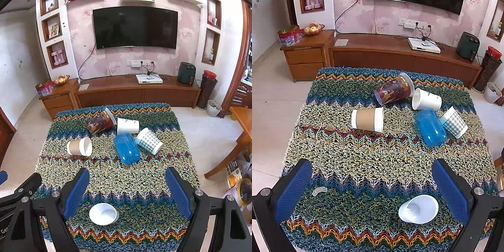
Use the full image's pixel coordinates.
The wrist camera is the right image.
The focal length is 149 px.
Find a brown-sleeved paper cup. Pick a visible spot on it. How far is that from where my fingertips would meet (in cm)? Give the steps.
Where the fingertips would meet: pixel (370, 156), depth ≈ 13.1 cm
Brown-sleeved paper cup: pixel (367, 119), depth ≈ 38.8 cm
Ahead = object depth - fingertip depth = 38.8 - 13.1 = 25.7 cm
Right of the fingertips ≈ -0.6 cm
Down from the fingertips ≈ -3.0 cm
Distance = √(ahead² + right² + down²) = √(25.7² + (-0.6)² + (-3.0)²) = 25.9 cm
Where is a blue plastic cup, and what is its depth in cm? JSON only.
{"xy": [430, 127], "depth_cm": 38.6}
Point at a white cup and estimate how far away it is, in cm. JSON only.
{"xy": [426, 101], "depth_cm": 43.9}
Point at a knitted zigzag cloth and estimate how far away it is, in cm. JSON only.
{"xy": [369, 164], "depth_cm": 37.1}
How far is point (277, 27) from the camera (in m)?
2.021
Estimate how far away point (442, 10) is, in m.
1.213
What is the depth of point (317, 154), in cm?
38.1
